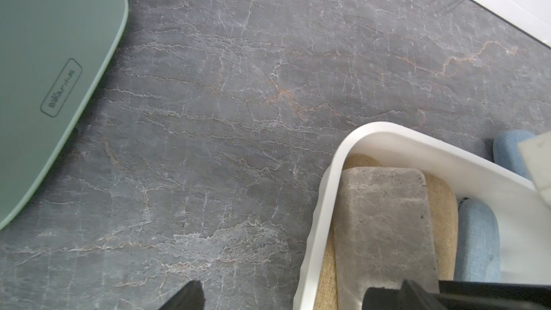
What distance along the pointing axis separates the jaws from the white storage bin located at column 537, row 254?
about 9.8 centimeters
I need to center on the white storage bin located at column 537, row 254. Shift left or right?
right
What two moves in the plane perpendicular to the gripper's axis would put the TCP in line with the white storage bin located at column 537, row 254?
23.1 centimeters to the right and 9.2 centimeters down
